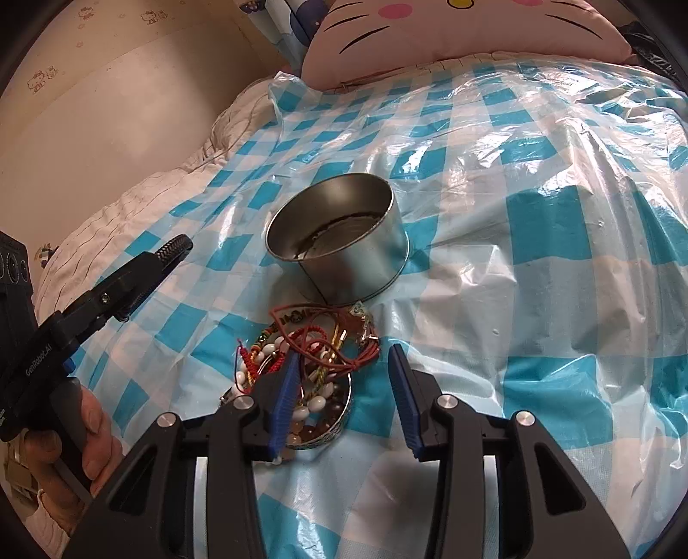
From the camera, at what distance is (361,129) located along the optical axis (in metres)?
0.411

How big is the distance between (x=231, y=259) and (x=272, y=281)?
10.1 centimetres

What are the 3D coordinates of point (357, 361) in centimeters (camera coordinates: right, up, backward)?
(0.7, -4.0, -14.3)

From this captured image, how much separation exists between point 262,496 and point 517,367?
0.147 metres

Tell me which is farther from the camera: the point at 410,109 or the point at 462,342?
the point at 410,109

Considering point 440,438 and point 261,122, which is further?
point 261,122

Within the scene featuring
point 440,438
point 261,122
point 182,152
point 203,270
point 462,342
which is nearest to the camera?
point 440,438

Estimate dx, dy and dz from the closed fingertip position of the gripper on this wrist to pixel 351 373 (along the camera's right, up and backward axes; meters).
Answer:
(0.002, -0.011, -0.014)

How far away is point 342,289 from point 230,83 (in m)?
1.139

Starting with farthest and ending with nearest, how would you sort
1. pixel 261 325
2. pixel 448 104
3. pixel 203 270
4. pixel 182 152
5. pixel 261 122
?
1. pixel 182 152
2. pixel 261 122
3. pixel 448 104
4. pixel 203 270
5. pixel 261 325

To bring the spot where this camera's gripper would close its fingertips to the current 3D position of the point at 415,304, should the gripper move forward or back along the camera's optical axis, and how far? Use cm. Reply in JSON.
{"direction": "forward", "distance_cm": 2.8}

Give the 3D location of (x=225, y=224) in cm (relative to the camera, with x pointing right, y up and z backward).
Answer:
(-17.1, 9.1, -34.3)

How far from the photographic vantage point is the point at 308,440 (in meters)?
0.122

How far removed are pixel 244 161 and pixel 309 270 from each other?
1.519ft

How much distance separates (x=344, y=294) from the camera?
0.175 meters

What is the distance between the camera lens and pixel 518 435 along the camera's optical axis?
5.7 centimetres

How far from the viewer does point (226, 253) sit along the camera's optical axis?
0.308m

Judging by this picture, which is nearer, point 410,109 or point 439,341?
point 439,341

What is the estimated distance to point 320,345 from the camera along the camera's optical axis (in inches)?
5.96

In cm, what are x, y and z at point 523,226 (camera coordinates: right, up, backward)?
(11.2, 3.9, -13.6)

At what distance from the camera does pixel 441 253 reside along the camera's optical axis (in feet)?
0.557

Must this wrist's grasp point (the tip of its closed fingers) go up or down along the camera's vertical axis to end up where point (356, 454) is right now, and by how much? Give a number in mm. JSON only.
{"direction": "down", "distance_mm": 42}

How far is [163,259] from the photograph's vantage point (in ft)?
0.410

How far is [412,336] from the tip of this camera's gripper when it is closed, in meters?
0.042

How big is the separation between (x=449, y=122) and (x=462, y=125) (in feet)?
0.096

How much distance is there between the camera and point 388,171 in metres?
0.254
